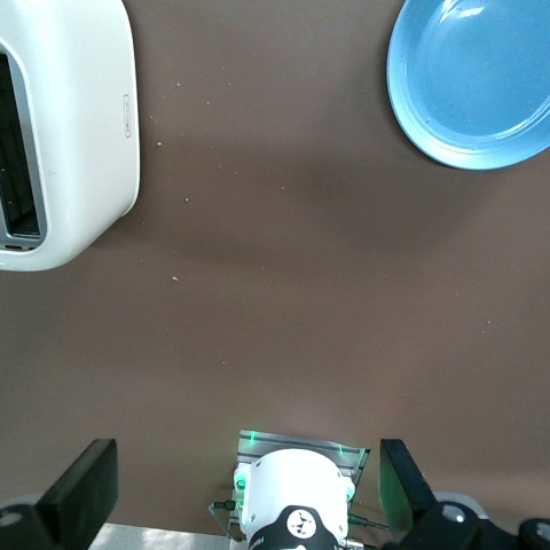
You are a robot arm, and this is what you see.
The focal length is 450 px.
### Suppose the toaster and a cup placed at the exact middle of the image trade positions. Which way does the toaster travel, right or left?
right

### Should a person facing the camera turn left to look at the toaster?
no

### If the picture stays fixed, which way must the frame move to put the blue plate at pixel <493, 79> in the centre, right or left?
right

